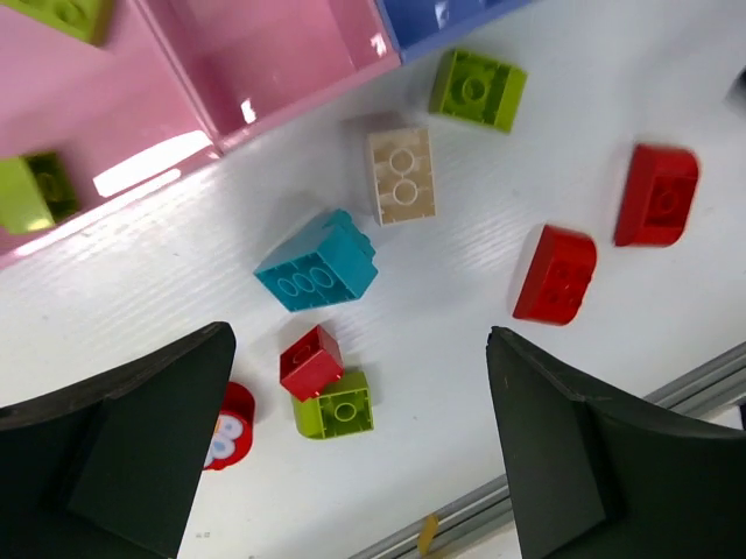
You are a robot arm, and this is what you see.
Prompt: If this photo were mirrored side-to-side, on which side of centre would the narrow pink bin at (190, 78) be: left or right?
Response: right

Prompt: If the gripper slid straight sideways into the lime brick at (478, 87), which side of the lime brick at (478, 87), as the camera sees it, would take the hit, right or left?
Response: left

